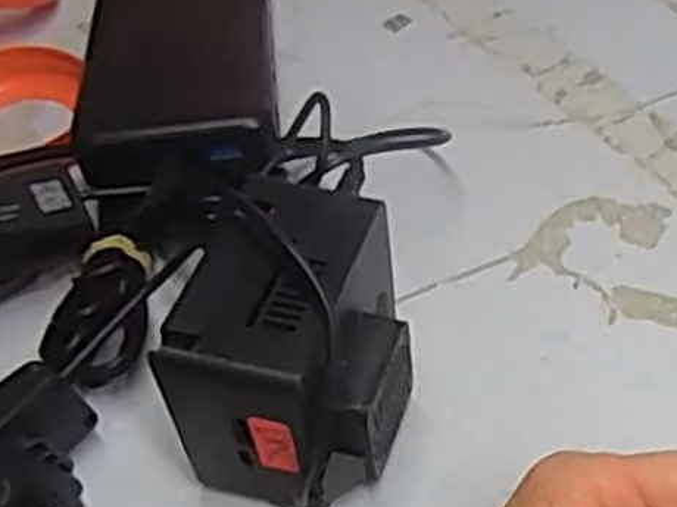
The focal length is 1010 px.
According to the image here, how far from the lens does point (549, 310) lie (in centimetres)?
36.9

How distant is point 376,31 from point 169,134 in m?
0.14

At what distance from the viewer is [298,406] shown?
28.1 cm

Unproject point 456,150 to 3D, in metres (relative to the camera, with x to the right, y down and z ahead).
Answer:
(0.050, -0.042, 0.425)

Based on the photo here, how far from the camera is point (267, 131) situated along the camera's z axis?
390 millimetres

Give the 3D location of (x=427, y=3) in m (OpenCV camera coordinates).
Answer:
(0.045, -0.120, 0.502)

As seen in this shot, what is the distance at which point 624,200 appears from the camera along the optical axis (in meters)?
0.40

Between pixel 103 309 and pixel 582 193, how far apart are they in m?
0.19

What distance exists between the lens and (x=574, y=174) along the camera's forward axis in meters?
0.41

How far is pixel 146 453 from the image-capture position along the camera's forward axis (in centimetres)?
35.1

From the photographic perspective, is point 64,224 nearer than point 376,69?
Yes

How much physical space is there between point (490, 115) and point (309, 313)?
0.19 m

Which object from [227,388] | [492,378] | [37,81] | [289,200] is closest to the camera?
[227,388]

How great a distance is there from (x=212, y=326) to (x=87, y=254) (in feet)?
0.38

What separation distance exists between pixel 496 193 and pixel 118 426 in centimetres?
16.9

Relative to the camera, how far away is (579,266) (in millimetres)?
381

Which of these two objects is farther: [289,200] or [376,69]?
[376,69]

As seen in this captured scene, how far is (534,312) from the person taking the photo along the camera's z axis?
0.37 m

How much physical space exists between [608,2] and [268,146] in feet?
0.66

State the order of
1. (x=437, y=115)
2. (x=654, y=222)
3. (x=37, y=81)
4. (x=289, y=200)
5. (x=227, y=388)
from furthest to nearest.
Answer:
1. (x=37, y=81)
2. (x=437, y=115)
3. (x=654, y=222)
4. (x=289, y=200)
5. (x=227, y=388)

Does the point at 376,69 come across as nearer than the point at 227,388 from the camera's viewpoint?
No

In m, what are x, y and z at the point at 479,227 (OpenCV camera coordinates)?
(0.055, -0.010, 0.397)

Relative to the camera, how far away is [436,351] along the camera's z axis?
364 mm
